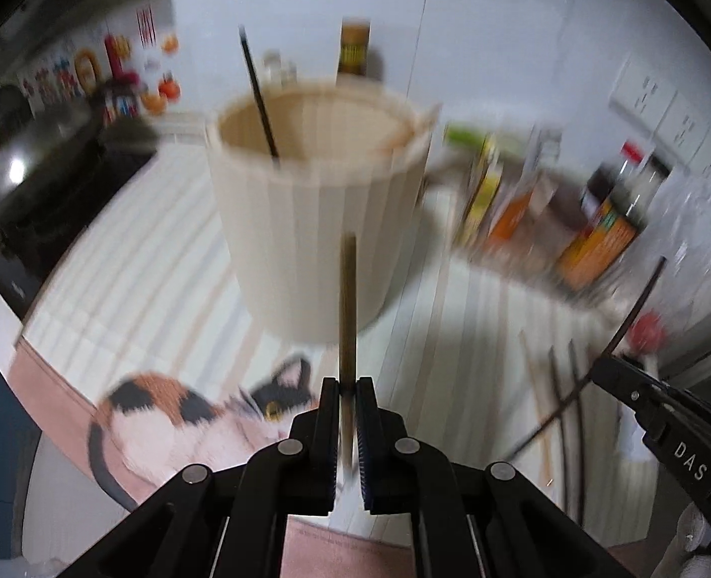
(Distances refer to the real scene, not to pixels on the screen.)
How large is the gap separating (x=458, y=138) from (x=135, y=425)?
475 millimetres

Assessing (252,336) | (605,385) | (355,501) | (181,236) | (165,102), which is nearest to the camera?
(605,385)

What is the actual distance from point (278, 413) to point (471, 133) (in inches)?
14.79

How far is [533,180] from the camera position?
1.017ft

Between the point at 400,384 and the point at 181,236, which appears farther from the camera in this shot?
the point at 181,236

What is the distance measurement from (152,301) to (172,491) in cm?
32.8

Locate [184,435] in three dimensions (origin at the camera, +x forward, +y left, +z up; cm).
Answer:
(23.7, 16.3, -13.9)

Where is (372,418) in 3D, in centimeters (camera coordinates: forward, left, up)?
(8.9, -0.5, -3.9)

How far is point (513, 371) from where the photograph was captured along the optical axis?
1.009 ft

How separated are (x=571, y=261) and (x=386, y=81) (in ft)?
1.125

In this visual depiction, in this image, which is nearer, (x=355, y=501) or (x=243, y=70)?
(x=355, y=501)

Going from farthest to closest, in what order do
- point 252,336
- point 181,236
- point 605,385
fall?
point 181,236 → point 252,336 → point 605,385

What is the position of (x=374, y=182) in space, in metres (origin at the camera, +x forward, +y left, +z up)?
(0.150, -0.010, 0.054)

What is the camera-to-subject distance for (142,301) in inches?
12.07

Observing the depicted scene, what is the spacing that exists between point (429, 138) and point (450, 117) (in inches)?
9.57

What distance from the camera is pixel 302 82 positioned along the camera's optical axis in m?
0.209

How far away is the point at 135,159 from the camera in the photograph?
45.7 centimetres

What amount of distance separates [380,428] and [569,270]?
15.00 inches

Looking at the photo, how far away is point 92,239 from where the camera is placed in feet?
1.141

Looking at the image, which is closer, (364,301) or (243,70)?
(364,301)

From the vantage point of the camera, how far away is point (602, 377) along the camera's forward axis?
13.2cm

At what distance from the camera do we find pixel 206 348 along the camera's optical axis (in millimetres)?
288

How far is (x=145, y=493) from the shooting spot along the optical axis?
19.6 centimetres
